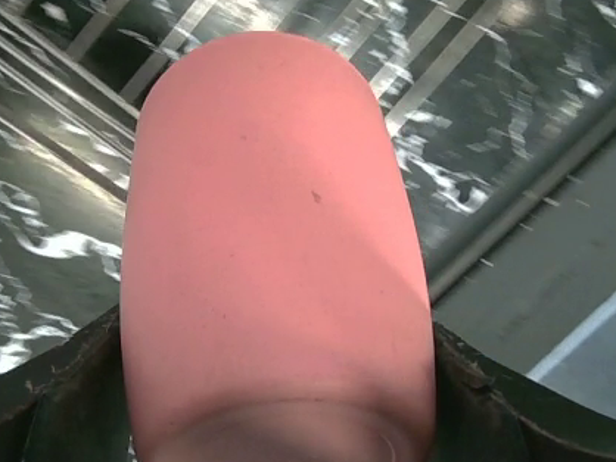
Query: How long would a straight line from point (x=170, y=269) to point (x=322, y=408) be? In cm, please. Roughly is fine.
Result: 4 centimeters.
Query: Find the distance between point (x=553, y=259) and the camera. In cm, please. Roughly is fine.
Result: 43 centimeters.
Query: Depth-wise, point (x=170, y=269) or point (x=62, y=219): which comes first?
Result: Point (x=170, y=269).
Query: Checking: how far is point (x=613, y=406) from my camera right now? In cm, please. Roughly is fine.
Result: 52 centimeters.
Query: How far does point (x=322, y=408) lie from the point of view of this shot? In cm, please. Roughly is fine.
Result: 9 centimeters.
Query: Tell me the distance from the viewpoint to point (x=568, y=261). In cm, please. Roughly is fine.
Result: 43 centimeters.
